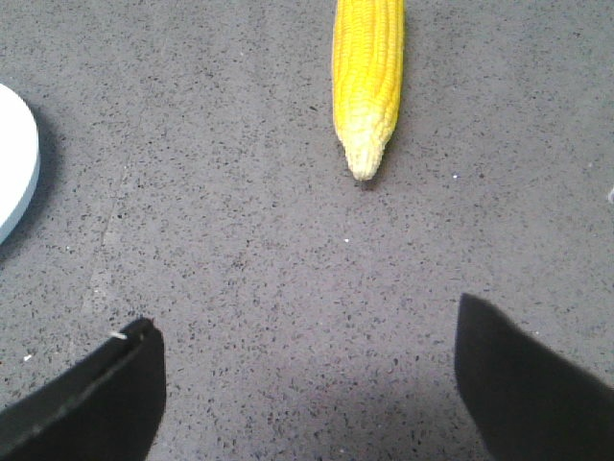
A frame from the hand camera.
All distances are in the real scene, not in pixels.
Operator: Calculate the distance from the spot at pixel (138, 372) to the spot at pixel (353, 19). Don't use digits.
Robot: twelve inches
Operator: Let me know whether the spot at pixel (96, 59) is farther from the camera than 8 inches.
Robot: yes
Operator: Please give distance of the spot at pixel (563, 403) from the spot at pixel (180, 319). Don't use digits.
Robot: nine inches
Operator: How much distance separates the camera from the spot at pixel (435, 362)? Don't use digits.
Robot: ten inches
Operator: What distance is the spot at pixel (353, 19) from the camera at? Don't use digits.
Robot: thirteen inches
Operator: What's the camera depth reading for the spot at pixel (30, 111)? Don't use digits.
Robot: fourteen inches
